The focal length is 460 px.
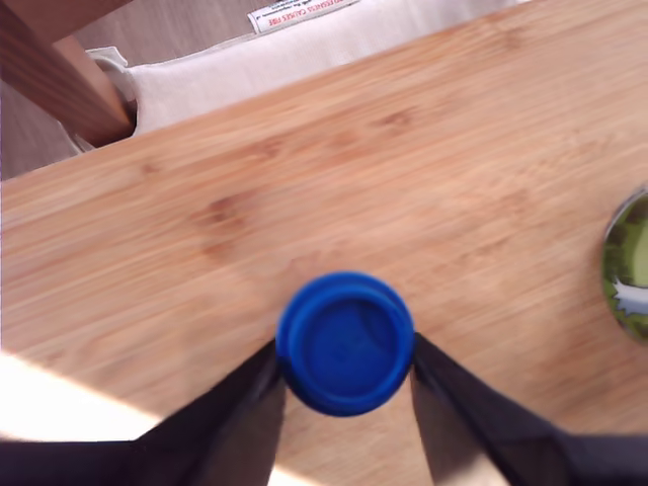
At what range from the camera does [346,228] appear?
15.9cm

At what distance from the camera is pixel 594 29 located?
0.171 metres

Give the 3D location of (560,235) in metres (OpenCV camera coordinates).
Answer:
(0.086, -0.002, 0.171)

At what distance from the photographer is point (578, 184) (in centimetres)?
17.1

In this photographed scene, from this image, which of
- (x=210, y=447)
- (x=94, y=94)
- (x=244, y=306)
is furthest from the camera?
(x=94, y=94)

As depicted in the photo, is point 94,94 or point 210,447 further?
point 94,94

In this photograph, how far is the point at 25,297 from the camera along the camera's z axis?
0.146 m

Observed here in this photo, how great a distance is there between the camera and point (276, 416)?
0.380 ft

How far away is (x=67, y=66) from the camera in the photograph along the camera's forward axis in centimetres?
21.2

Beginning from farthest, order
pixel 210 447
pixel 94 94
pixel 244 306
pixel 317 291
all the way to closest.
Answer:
pixel 94 94 → pixel 244 306 → pixel 317 291 → pixel 210 447

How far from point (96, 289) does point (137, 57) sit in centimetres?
77.3

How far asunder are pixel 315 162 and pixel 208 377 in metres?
0.081

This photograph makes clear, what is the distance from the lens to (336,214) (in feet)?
0.521

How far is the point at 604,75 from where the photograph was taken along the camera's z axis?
172 millimetres

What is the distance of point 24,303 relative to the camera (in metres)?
0.146

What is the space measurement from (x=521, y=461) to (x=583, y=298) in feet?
0.421

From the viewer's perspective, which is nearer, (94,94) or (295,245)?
(295,245)

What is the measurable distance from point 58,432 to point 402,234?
131 mm

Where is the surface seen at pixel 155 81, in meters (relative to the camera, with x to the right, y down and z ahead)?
(-0.108, -0.101, 0.289)

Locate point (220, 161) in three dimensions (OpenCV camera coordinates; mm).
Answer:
(-36, -27, 153)

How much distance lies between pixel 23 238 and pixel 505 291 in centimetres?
16.4

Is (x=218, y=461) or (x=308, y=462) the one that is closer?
(x=218, y=461)

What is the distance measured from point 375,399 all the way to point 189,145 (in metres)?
0.098
